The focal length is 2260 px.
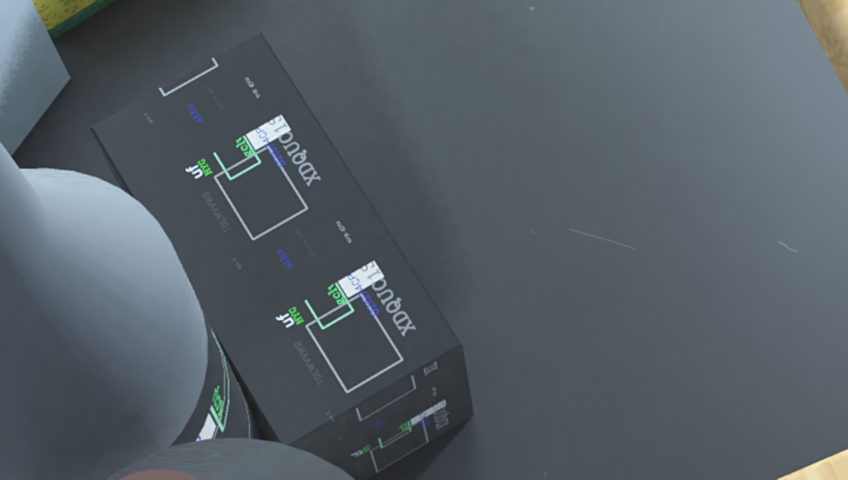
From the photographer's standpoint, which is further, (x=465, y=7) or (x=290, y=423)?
(x=465, y=7)

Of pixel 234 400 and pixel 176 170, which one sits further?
pixel 176 170

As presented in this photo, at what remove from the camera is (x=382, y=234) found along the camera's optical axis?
0.679m

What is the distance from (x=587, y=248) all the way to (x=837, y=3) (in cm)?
19.4

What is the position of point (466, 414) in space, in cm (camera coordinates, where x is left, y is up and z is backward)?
(-1.4, -5.6, -72.5)

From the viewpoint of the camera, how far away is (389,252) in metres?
0.676

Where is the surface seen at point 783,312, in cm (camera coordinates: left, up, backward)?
(-11.7, -2.4, -73.6)

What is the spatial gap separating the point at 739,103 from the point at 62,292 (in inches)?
12.63

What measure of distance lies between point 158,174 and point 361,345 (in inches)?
3.33

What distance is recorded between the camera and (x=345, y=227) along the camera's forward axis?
680mm

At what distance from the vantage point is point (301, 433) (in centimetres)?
65.8

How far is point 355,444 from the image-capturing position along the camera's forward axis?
0.688 m

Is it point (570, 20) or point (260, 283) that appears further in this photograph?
point (570, 20)

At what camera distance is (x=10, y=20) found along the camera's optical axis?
2.375 feet

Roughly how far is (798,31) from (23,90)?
0.863 ft

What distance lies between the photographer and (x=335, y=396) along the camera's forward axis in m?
0.661

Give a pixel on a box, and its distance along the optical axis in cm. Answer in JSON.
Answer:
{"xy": [290, 263], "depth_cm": 67.7}

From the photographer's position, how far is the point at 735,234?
747 millimetres
